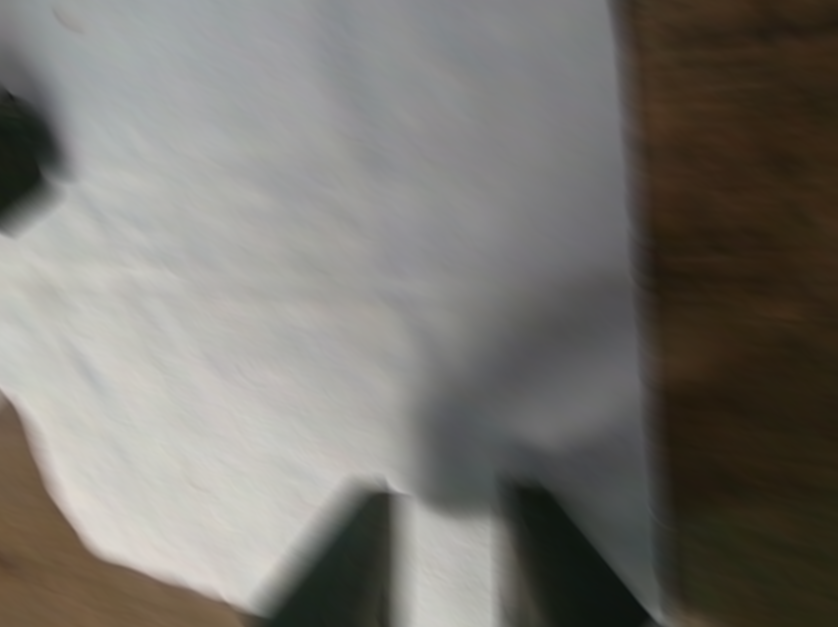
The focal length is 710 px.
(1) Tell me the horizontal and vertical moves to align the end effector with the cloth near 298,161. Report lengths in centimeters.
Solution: left 2.0 centimetres / up 4.6 centimetres
